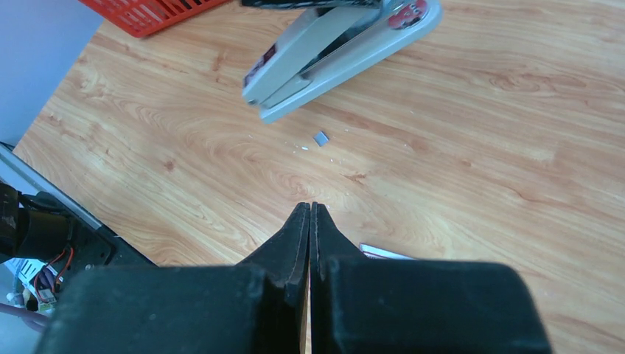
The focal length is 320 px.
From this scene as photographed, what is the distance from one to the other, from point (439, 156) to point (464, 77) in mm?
96

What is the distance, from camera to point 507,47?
340 millimetres

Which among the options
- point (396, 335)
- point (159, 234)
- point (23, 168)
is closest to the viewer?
point (396, 335)

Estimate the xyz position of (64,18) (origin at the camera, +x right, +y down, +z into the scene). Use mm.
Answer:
(-458, -294, 586)

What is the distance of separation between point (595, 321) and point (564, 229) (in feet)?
0.24

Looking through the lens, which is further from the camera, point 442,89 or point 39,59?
point 39,59

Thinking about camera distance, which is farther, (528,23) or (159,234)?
(159,234)

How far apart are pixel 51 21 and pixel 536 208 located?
80.0 cm

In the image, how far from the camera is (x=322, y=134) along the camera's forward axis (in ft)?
1.24

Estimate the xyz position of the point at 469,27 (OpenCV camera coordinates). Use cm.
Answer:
(18.4, -17.0, 36.2)

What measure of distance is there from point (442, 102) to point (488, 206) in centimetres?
12.1

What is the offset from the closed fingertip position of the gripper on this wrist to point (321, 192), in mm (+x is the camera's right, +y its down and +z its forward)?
(20, 1, 207)

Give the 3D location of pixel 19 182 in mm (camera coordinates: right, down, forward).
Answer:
(-488, 12, 528)

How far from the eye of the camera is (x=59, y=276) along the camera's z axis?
42.1 centimetres

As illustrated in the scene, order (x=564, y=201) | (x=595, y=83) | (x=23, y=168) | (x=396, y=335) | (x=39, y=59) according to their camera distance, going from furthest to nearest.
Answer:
(x=39, y=59), (x=23, y=168), (x=595, y=83), (x=564, y=201), (x=396, y=335)

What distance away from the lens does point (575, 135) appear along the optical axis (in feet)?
0.96

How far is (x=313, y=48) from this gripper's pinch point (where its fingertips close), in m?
0.12

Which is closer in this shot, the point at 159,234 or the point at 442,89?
the point at 442,89

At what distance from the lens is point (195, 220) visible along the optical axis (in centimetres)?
39.7

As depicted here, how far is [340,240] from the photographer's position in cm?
9.6

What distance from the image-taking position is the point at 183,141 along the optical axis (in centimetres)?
44.5

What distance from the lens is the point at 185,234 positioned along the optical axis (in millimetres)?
395

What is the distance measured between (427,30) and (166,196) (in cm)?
36.5

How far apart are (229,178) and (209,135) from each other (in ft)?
0.25

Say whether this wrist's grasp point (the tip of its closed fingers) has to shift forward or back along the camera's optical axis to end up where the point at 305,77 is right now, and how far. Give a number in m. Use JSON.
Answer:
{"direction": "forward", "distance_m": 0.083}

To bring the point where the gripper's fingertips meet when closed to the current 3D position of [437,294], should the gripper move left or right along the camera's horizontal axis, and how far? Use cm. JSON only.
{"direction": "right", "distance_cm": 1.9}

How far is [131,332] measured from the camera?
3.0 centimetres
